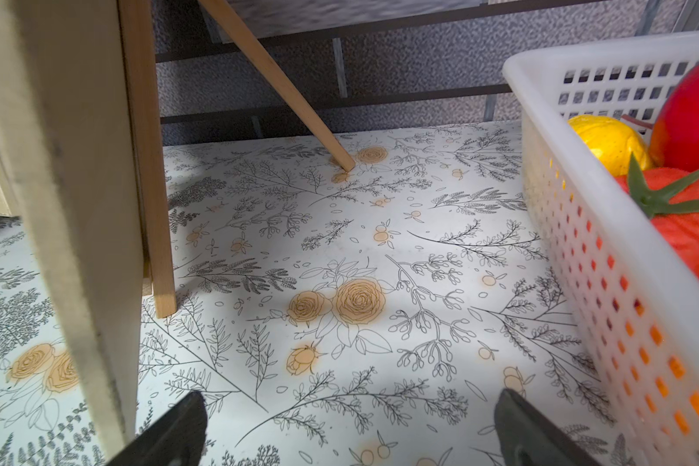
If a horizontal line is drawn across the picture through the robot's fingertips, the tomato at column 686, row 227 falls above it.
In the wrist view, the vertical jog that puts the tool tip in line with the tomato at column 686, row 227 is 31 mm up.
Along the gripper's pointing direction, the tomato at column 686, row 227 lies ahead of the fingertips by 65 mm.
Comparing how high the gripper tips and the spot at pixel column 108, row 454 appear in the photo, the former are higher.
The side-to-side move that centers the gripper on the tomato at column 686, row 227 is 158 mm right.
